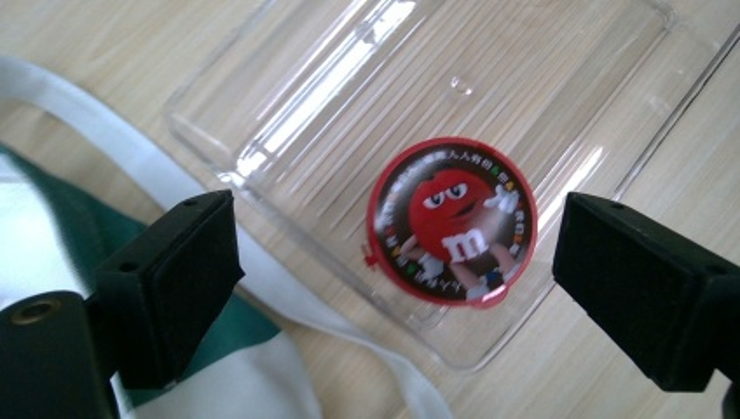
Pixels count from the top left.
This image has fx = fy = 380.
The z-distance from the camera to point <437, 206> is 14.3 cm.
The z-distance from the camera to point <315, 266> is 21.8 cm.
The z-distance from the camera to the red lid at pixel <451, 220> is 14.2 cm.
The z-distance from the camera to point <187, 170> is 22.3 cm.
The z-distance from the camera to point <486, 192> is 14.3 cm.
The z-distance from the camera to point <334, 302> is 21.6 cm.
